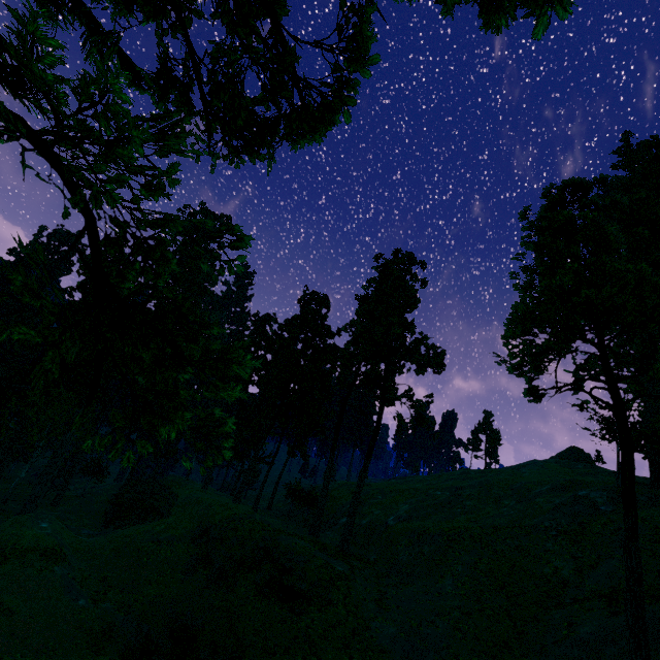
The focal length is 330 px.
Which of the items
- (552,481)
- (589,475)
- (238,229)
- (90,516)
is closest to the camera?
(238,229)

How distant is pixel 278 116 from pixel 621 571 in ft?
105

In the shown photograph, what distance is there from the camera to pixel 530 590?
75.1 feet

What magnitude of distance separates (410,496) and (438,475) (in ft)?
58.5

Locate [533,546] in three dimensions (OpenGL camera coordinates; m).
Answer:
(16.89, -17.91, -27.36)

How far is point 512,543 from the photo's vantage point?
2834 cm

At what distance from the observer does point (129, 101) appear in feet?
8.04

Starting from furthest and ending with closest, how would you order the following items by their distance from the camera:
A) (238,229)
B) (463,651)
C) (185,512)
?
(185,512) > (463,651) > (238,229)

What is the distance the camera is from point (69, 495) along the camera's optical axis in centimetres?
5766

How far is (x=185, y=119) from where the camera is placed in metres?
3.55

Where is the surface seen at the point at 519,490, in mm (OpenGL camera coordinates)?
(23296, -19741, -40625)

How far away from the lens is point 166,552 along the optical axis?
29.9 meters

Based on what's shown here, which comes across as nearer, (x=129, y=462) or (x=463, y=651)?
(x=129, y=462)

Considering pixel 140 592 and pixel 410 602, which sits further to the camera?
pixel 140 592

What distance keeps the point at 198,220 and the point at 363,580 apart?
30.6m

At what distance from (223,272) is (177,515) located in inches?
1577

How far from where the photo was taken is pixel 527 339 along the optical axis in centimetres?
1527

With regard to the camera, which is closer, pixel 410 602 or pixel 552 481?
pixel 410 602

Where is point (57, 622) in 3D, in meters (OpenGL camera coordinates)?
(-17.71, -18.98, -21.42)

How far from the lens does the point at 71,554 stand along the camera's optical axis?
1154 inches

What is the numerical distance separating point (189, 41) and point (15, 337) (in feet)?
18.9

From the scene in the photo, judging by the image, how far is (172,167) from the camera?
3.98 metres

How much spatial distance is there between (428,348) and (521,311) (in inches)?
875
